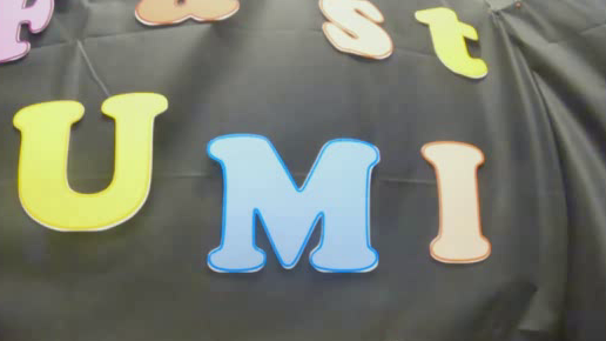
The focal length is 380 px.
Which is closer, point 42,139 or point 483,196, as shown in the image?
point 42,139

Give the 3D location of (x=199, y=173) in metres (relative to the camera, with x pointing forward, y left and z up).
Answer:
(0.748, 0.210, -0.005)

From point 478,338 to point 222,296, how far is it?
0.70m

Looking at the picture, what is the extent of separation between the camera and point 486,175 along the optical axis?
89.3cm

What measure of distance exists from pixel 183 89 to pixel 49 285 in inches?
22.12

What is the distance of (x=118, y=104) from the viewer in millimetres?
714

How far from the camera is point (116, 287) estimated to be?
649mm

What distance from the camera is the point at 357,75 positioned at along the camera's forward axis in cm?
86.2

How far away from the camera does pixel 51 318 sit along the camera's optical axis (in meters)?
0.60

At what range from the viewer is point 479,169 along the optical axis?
0.89 m

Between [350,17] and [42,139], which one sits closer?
[42,139]

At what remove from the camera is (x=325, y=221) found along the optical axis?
0.77m

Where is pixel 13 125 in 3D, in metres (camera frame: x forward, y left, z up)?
(0.654, 0.615, 0.160)

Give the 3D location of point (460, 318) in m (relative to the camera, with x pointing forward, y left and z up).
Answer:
(0.833, -0.430, -0.371)

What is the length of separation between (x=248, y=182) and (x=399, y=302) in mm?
452

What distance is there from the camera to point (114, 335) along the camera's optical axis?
0.63 metres

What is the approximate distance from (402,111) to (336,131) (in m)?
0.19

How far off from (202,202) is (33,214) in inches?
14.49

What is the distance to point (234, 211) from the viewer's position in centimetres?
73.0

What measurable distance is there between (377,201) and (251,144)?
0.30 m
